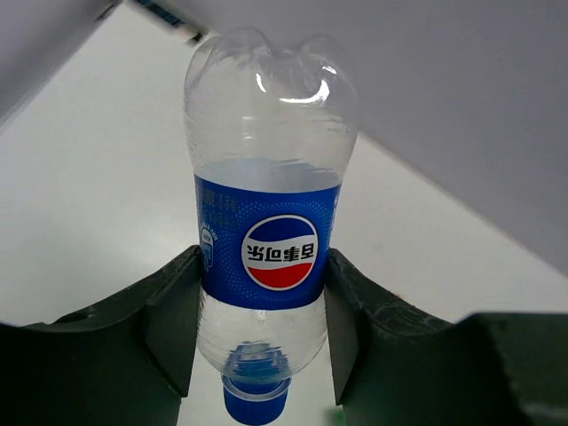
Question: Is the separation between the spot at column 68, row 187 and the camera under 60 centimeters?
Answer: yes

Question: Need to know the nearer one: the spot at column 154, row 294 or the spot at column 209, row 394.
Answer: the spot at column 154, row 294

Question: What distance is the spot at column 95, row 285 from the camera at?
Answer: 39.3 centimeters

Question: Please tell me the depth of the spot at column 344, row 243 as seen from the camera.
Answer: 53.7 centimeters

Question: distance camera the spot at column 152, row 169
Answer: 45.3 centimeters

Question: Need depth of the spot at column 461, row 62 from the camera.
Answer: 41.9 centimeters

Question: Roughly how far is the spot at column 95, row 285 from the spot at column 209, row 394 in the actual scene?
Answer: 18.3 centimeters

